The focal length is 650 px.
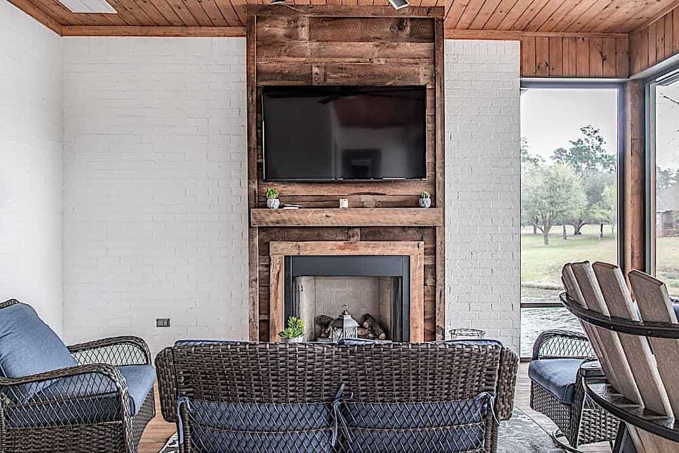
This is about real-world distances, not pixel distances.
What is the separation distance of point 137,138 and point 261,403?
3.40 metres

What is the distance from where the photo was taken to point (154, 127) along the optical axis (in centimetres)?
528

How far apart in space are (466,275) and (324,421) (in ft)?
10.3

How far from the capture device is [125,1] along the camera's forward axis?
185 inches

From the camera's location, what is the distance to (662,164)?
213 inches

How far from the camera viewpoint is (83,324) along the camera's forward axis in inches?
208

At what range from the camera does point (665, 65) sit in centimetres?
516

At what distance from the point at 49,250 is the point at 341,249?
2.26 m

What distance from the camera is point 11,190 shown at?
4422 millimetres

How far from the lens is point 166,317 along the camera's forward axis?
5.29 metres

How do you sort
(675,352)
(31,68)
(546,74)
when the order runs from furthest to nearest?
(546,74)
(31,68)
(675,352)

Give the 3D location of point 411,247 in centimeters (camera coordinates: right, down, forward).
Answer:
(57, 17, 513)

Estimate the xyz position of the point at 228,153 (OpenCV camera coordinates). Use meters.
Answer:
(-0.91, -0.60, 5.31)

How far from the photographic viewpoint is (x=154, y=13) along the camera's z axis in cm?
499

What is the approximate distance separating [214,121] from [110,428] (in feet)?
9.38

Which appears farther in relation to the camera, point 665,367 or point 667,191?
point 667,191

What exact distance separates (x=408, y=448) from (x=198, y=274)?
10.4 feet

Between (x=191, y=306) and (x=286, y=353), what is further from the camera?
(x=191, y=306)

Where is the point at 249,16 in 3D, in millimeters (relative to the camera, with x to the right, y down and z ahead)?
(-706, -1647, 5094)

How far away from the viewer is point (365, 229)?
5.17 meters

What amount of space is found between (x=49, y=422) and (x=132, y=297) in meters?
2.23

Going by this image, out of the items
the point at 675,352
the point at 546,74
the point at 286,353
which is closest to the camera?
the point at 675,352

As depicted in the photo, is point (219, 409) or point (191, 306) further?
point (191, 306)
